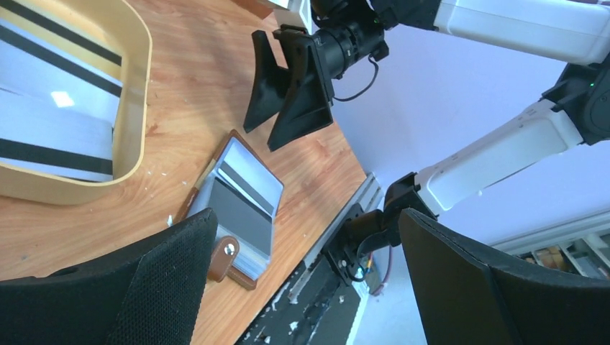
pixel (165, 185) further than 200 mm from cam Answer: Yes.
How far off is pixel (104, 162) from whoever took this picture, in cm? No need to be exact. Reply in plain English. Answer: Along the camera's viewing axis, pixel (104, 162) is 23 cm out.
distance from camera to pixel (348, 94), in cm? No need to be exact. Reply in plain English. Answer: From the viewpoint of this photo, pixel (348, 94) is 76 cm away.
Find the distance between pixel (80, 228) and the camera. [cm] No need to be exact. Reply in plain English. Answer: The distance from the camera to pixel (80, 228) is 21 cm.
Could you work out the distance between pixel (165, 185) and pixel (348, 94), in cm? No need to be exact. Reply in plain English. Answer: The segment joining pixel (165, 185) and pixel (348, 94) has a length of 57 cm.
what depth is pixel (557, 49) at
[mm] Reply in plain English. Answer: Along the camera's viewing axis, pixel (557, 49) is 330 mm out.
